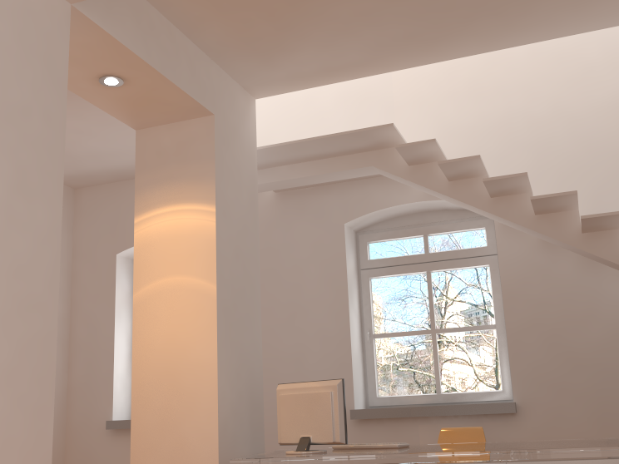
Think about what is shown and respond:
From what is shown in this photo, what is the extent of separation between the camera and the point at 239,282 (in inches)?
200

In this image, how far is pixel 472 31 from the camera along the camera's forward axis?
16.1ft

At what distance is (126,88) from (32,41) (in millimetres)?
1263

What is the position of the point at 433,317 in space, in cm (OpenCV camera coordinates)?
(109, 75, 650)

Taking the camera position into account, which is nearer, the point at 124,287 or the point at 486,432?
the point at 486,432

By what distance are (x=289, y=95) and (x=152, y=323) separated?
3066 mm

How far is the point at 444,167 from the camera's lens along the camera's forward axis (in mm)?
5336

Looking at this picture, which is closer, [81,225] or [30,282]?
[30,282]

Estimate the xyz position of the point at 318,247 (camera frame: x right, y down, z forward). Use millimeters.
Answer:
(78, 139, 6654)

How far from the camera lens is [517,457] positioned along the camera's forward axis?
12.4ft

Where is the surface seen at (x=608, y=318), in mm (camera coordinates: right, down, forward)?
(2296, 661, 5682)

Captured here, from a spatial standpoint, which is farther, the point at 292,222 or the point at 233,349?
the point at 292,222

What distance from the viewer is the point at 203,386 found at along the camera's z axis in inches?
183

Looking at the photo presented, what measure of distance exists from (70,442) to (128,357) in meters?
0.96

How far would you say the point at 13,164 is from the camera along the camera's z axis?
3.13 m

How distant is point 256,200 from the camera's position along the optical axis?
5.55 meters

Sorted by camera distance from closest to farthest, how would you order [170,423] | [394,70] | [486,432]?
[170,423] → [394,70] → [486,432]

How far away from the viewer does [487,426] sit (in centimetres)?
582

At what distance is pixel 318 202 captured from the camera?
22.2 ft

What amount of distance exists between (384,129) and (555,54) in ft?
6.11

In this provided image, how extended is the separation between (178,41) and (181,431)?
2.47 m

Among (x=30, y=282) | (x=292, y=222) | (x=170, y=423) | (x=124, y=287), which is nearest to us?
(x=30, y=282)

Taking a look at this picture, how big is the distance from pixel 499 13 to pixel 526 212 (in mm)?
1486
